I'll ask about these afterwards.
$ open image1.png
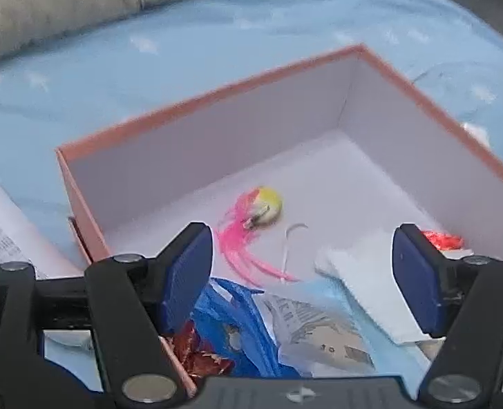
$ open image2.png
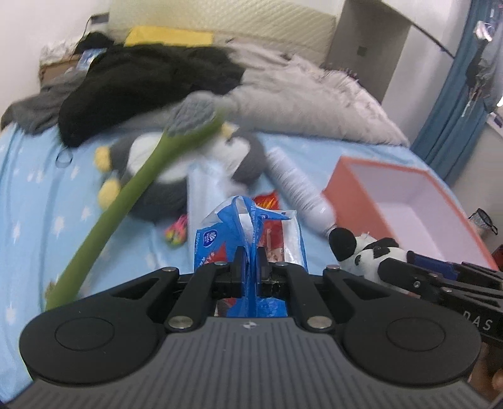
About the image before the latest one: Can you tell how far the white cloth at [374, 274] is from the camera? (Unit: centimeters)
42.3

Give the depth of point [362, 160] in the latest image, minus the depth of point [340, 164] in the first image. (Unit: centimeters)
-9.3

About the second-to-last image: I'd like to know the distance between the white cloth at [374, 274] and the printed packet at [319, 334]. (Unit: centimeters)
10.6

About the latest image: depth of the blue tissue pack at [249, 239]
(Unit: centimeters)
15.0

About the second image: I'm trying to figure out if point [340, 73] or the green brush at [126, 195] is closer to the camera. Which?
green brush at [126, 195]

